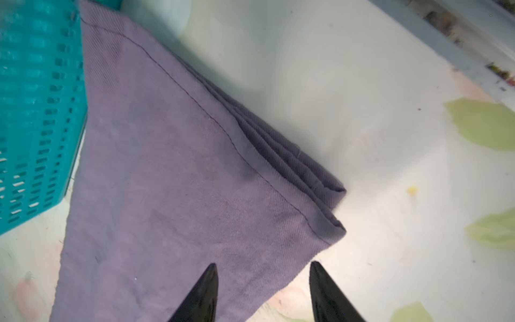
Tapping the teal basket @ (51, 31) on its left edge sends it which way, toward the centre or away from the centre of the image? toward the centre
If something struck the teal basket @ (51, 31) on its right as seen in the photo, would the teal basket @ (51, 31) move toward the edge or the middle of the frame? the edge
